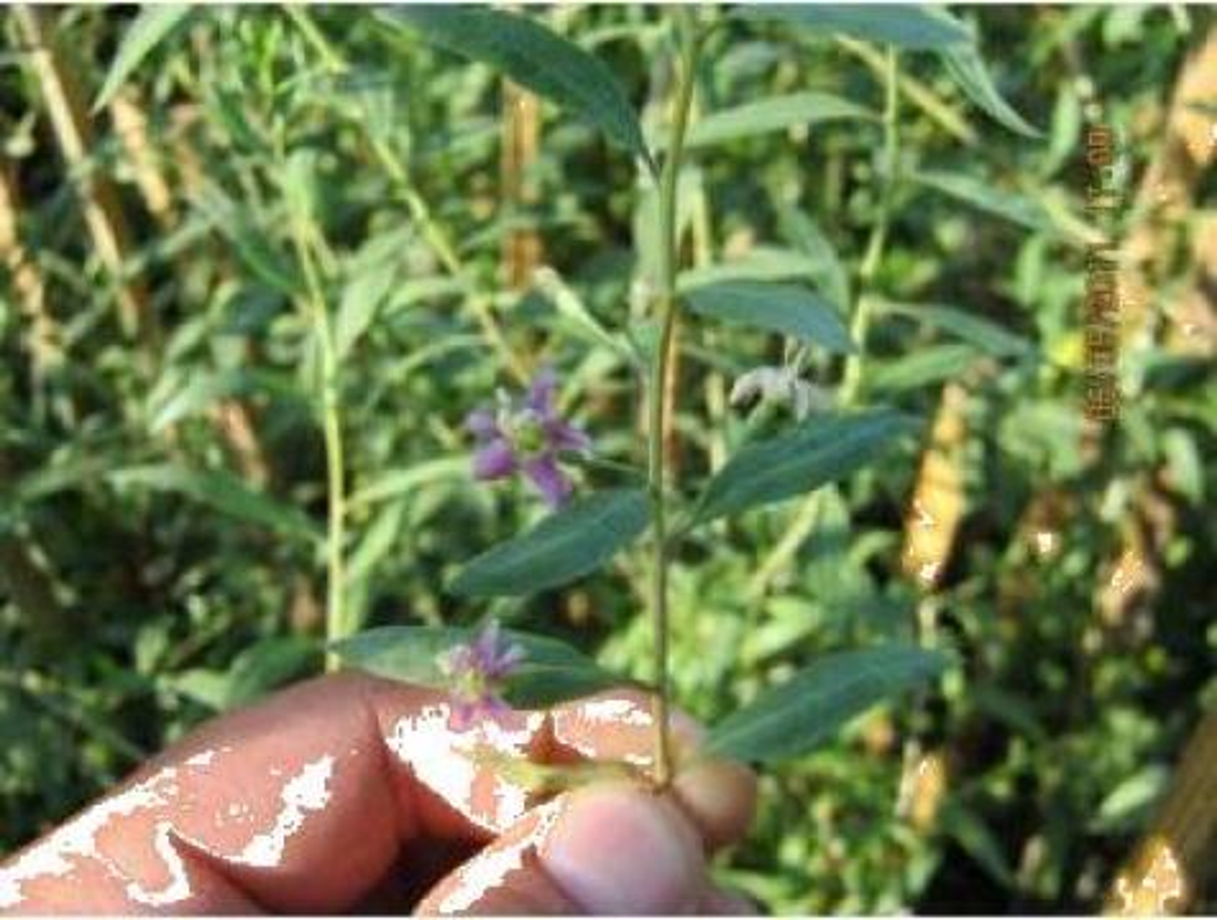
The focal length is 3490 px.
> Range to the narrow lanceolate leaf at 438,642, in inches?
The depth is 16 inches.
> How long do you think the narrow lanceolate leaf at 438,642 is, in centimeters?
Somewhere around 3 centimeters.
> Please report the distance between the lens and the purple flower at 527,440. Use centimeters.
41 centimeters.
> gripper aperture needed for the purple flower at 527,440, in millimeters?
About 15 millimeters, judging by the image.
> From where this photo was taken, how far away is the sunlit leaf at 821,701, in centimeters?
Around 40 centimeters.
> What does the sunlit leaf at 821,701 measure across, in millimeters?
That'd be about 8 millimeters.
